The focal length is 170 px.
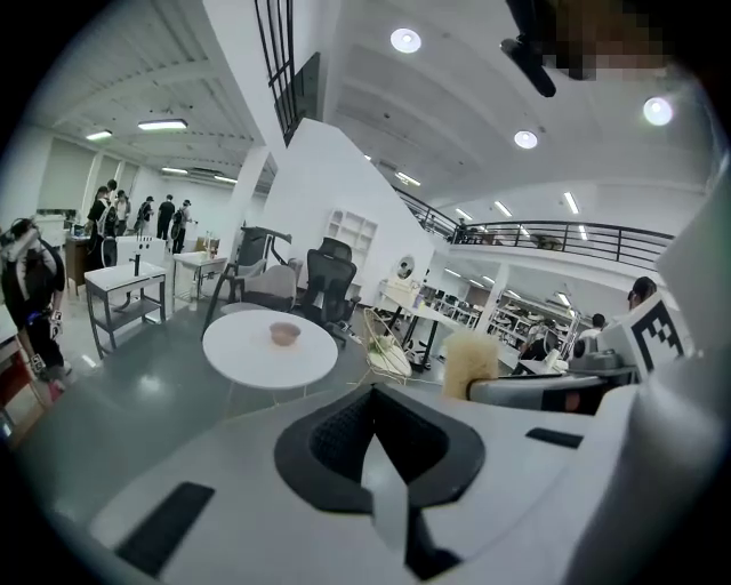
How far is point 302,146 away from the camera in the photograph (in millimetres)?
2715

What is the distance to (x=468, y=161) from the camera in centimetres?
401.1

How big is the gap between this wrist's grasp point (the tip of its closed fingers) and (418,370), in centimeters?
215.1

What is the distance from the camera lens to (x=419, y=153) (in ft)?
14.79

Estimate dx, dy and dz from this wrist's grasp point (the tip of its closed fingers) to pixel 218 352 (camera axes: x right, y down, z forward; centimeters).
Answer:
(-46.2, 11.7, 29.8)

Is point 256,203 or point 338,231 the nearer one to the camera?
point 338,231

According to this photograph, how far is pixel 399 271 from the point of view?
3.95 metres

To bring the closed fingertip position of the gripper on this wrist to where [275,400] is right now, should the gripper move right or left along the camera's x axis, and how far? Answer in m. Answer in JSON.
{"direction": "left", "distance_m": 0.644}

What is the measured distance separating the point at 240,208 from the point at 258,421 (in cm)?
312.4

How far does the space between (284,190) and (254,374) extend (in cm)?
362.1

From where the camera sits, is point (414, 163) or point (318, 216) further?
point (414, 163)

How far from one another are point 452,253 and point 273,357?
626.7 centimetres

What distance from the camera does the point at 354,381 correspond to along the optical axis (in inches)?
59.88

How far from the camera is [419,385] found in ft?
5.66

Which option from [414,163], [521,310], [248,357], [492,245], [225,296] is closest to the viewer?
[248,357]

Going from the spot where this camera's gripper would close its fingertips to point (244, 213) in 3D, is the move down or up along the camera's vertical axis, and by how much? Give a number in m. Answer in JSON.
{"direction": "up", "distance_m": 1.338}

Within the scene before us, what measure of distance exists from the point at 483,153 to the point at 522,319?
4.66m

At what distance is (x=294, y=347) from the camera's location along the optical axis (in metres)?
0.59

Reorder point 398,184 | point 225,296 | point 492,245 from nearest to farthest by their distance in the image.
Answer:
1. point 225,296
2. point 492,245
3. point 398,184

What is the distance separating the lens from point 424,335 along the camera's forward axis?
3.47 metres

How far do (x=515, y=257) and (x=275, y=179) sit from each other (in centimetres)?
571.8

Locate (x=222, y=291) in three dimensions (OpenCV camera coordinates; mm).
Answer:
(-1212, -36, 1167)

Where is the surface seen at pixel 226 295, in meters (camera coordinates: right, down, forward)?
(-1.173, -0.007, 1.182)

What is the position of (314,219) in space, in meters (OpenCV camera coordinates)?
(-1.072, -1.510, 3.144)

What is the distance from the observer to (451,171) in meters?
4.60

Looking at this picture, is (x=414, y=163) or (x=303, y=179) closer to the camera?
(x=303, y=179)

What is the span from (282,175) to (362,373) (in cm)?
375.6
